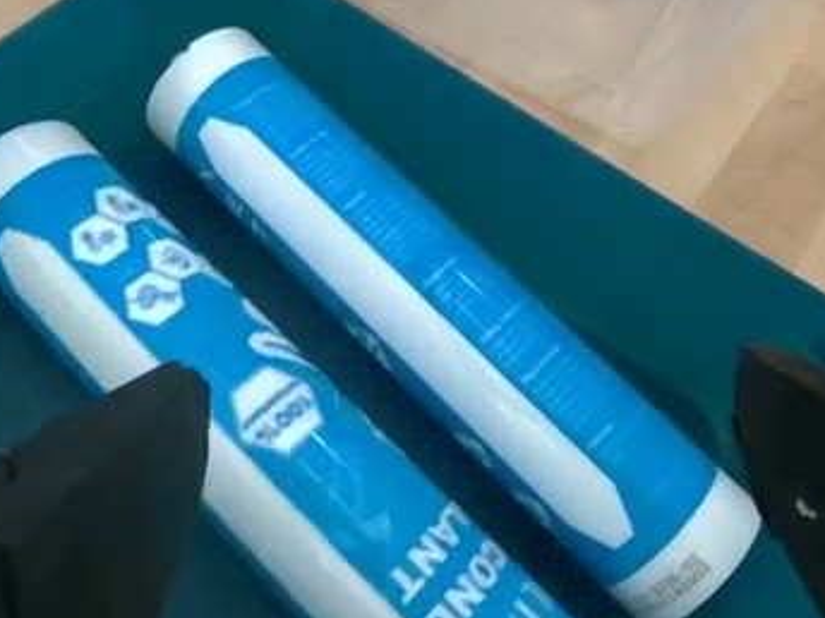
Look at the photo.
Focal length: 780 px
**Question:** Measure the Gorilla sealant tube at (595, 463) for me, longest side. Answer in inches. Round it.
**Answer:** 9 in

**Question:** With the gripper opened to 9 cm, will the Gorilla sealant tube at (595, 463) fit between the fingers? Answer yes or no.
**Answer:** Yes

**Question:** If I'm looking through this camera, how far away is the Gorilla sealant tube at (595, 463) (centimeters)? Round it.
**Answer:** 21 cm

